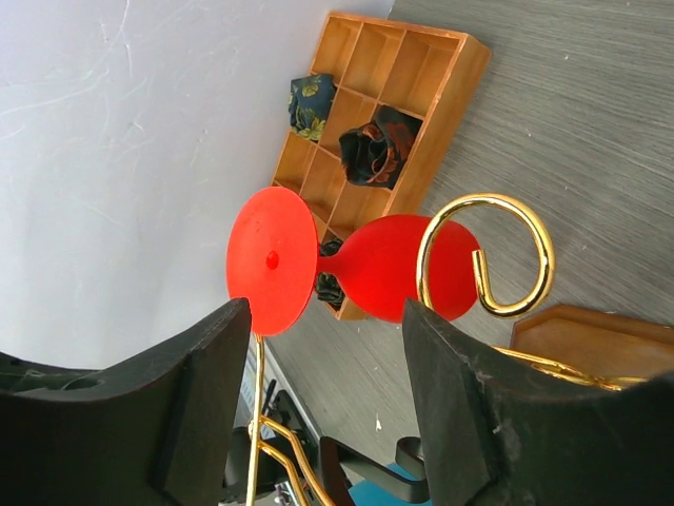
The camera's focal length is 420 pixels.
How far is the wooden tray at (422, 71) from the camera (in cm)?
48.3
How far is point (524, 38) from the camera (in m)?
0.405
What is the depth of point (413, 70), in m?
0.494
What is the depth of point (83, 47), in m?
0.466
